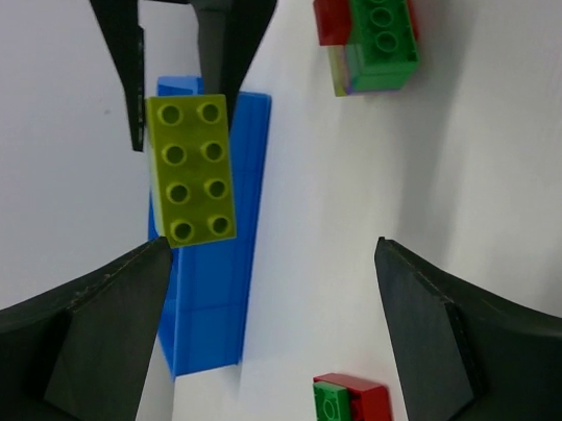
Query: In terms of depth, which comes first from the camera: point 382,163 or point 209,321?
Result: It looks like point 382,163 is nearer.
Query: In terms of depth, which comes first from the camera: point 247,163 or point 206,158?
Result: It looks like point 206,158 is nearer.
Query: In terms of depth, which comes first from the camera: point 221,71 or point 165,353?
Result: It looks like point 221,71 is nearer.
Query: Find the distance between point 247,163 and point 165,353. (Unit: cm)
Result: Approximately 27.2 cm.
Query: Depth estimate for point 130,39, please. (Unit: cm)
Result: 16.3 cm or so.
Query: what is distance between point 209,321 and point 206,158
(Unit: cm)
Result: roughly 34.8 cm
